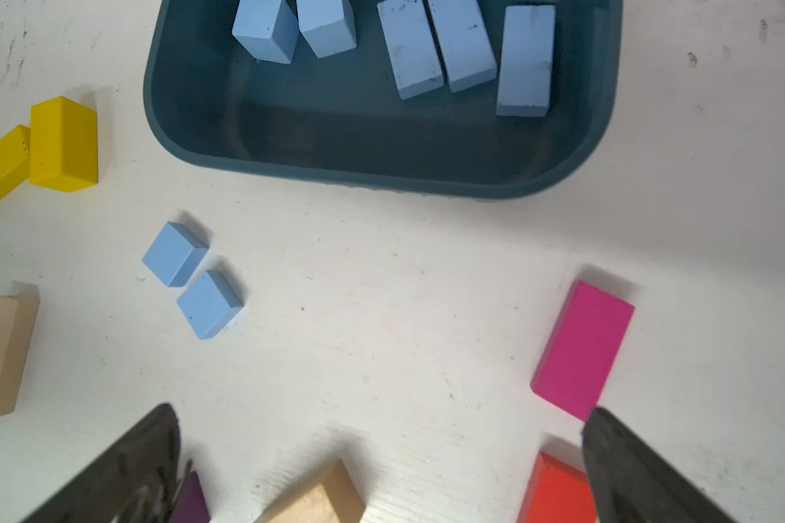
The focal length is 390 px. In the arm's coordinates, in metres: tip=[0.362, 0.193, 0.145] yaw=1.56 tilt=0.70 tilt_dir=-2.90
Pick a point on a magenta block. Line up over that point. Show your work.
Magenta block: pixel (578, 358)
Where the gripper would land: (431, 355)
Gap right in the image ≈ 0.076 m
Gap up in the image ≈ 0.003 m
Image right, in the arm's axes = (cos(yaw), sin(yaw)) = (cos(1.56), sin(1.56)) = (0.011, 1.000)
Image up, in the arm's axes = (-sin(yaw), cos(yaw)) = (-1.000, 0.011)
Move = gap right * image right + gap up * image up = 0.076 * (0.011, 1.000) + 0.003 * (-1.000, 0.011) = (-0.002, 0.076) m
Goal = tip + move = (0.362, 0.193) + (-0.002, 0.076) = (0.360, 0.269) m
Length of the move = sqrt((-0.002)^2 + 0.076^2) = 0.076 m
Lined up before moving (within 0.02 m)? 0.076 >= 0.02, so no
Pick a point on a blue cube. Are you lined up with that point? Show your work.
Blue cube: pixel (178, 250)
Where the gripper would land: (431, 355)
Gap right in the image ≈ -0.164 m
Gap up in the image ≈ 0.057 m
Image right, in the arm's axes = (cos(yaw), sin(yaw)) = (cos(1.56), sin(1.56)) = (0.011, 1.000)
Image up, in the arm's axes = (-sin(yaw), cos(yaw)) = (-1.000, 0.011)
Move = gap right * image right + gap up * image up = -0.164 * (0.011, 1.000) + 0.057 * (-1.000, 0.011) = (-0.059, -0.163) m
Goal = tip + move = (0.362, 0.193) + (-0.059, -0.163) = (0.303, 0.030) m
Length of the move = sqrt((-0.059)^2 + (-0.163)^2) = 0.173 m
Lined up (within 0.02 m)? 0.173 >= 0.02, so no
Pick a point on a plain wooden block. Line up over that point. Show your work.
Plain wooden block: pixel (0, 363)
Where the gripper would land: (431, 355)
Gap right in the image ≈ -0.299 m
Gap up in the image ≈ -0.014 m
Image right, in the arm's axes = (cos(yaw), sin(yaw)) = (cos(1.56), sin(1.56)) = (0.011, 1.000)
Image up, in the arm's axes = (-sin(yaw), cos(yaw)) = (-1.000, 0.011)
Move = gap right * image right + gap up * image up = -0.299 * (0.011, 1.000) + (-0.014) * (-1.000, 0.011) = (0.011, -0.299) m
Goal = tip + move = (0.362, 0.193) + (0.011, -0.299) = (0.373, -0.106) m
Length of the move = sqrt(0.011^2 + (-0.299)^2) = 0.299 m
Lined up before moving (within 0.02 m)? 0.299 >= 0.02, so no
